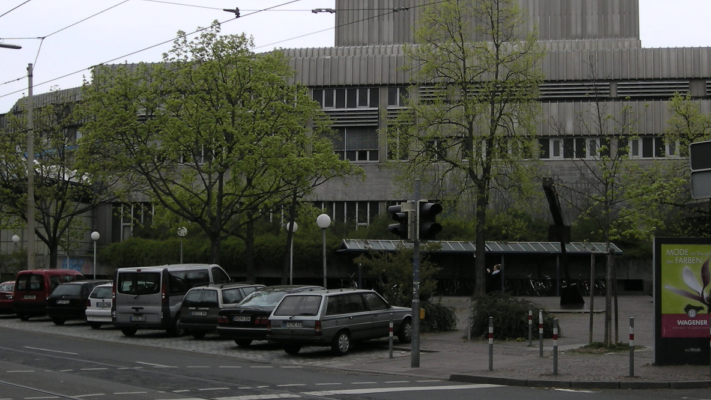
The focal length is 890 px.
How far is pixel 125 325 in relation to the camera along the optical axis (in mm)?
27730

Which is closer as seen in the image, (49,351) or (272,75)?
(49,351)

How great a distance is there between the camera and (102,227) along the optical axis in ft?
204

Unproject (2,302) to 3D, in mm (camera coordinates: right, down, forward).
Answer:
(-13879, 4012, 35716)

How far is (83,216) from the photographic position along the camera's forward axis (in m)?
60.8

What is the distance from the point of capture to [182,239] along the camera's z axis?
168 feet

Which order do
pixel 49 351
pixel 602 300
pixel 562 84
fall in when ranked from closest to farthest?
pixel 49 351 → pixel 602 300 → pixel 562 84

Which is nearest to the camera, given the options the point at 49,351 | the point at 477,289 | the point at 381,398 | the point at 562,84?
the point at 381,398

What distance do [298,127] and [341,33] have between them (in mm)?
27520

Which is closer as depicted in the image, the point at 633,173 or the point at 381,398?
the point at 381,398

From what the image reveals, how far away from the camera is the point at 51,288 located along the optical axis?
3435cm

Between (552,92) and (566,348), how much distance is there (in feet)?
109

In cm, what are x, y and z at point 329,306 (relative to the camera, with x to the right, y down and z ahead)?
(-60, 252, 2129)

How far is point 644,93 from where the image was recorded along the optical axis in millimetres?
51458

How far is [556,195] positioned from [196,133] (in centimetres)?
1397

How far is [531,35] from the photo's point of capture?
2897cm

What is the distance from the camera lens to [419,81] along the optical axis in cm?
2900

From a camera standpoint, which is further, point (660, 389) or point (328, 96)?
point (328, 96)

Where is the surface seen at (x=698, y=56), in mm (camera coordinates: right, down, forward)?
(20188, -8419, 51186)

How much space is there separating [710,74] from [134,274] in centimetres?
3740

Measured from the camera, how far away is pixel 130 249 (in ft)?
179

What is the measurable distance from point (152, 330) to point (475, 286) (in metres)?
11.2

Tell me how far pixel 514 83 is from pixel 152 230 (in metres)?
34.2
